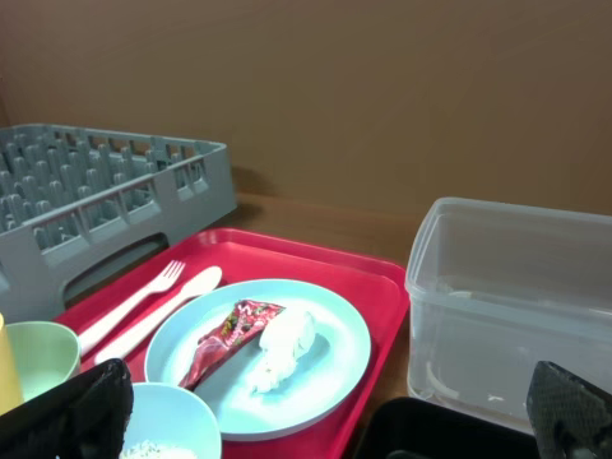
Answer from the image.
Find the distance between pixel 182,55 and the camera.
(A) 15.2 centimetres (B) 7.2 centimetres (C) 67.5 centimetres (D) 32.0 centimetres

C

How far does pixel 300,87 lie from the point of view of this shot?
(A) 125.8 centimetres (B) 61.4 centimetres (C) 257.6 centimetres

B

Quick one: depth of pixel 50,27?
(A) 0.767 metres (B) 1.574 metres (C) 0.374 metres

A

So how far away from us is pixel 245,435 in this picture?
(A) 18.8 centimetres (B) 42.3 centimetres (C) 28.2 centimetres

C

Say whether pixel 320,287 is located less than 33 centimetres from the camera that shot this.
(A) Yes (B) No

B

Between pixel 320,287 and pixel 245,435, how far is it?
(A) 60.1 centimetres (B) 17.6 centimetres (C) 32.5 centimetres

B

